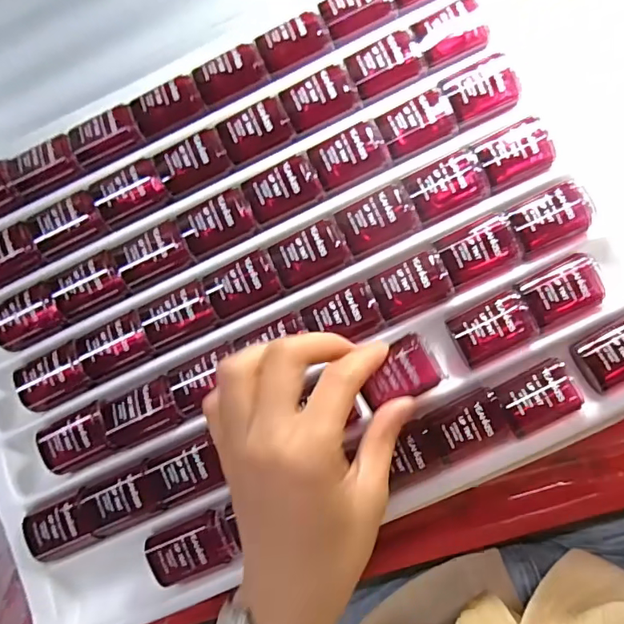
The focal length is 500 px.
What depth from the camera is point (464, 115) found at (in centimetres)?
28.5

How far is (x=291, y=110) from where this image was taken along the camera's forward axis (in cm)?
31.0

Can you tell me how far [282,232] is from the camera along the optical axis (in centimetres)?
30.3

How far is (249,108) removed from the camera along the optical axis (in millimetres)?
316

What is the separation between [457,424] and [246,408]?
0.11 m

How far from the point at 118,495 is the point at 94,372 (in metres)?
0.07

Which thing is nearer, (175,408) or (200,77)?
(175,408)

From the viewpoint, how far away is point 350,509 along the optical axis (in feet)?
0.69

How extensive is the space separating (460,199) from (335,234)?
0.07 m

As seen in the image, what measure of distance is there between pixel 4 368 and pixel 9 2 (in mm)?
321

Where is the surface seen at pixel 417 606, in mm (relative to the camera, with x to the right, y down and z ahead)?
(77, 211, 334)

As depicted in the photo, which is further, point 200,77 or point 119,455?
point 200,77

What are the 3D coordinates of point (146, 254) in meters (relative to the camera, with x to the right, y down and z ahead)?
(-0.093, -0.032, 0.316)

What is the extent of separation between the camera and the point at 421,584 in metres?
0.35

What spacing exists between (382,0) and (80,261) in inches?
9.42

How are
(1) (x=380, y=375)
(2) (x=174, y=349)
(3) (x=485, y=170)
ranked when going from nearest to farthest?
1. (1) (x=380, y=375)
2. (3) (x=485, y=170)
3. (2) (x=174, y=349)

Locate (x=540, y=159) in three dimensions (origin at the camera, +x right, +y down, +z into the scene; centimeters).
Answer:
(12.9, -8.5, 27.1)

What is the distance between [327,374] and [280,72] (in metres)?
0.20

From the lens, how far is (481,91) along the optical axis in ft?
0.92

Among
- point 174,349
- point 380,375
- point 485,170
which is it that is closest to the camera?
point 380,375

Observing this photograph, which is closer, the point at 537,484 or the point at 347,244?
the point at 347,244

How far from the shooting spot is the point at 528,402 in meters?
0.25

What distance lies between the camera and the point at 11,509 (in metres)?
0.32
